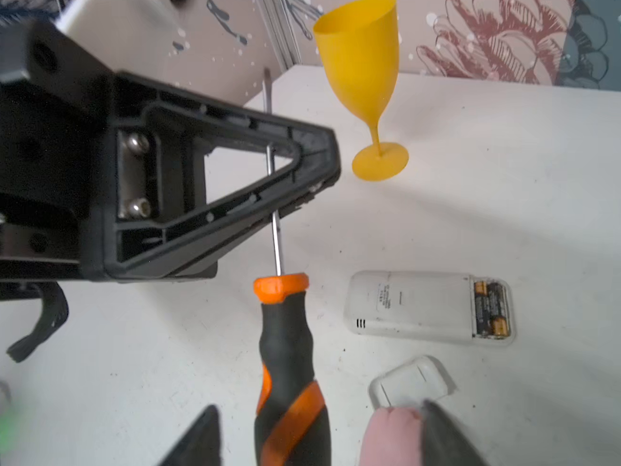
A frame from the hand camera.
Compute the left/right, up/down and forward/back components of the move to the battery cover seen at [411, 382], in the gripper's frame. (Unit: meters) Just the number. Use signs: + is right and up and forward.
(0.071, -0.119, 0.111)
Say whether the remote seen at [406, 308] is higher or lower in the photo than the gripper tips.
higher
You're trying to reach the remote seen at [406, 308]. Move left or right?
right
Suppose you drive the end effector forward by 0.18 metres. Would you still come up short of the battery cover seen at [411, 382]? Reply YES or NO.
NO
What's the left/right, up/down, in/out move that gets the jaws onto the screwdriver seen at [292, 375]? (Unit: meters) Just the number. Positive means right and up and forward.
(-0.009, 0.004, 0.012)
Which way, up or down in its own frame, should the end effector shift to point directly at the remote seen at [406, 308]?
down
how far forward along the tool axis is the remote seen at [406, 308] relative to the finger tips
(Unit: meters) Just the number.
0.153
